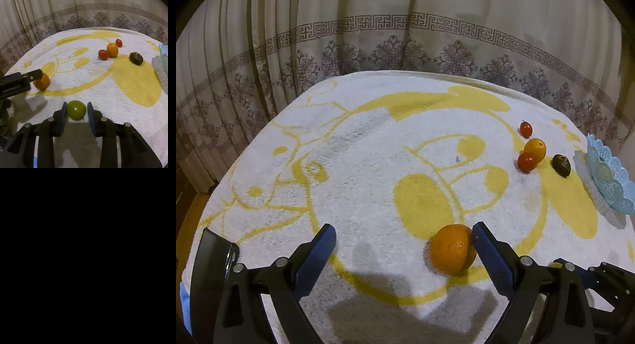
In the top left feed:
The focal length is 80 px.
Q1. The towel at x=103, y=90 — depth?
A. 9 cm
B. 14 cm
A1. B

Q2. For a two-finger grasp, how wide is the green fruit at x=76, y=110? In cm, please.
A2. 3 cm

Q3. Is the green fruit at x=76, y=110 nearer the camera than the mandarin at x=41, y=81, or is it the reverse?
A. the mandarin
B. the green fruit
A3. B

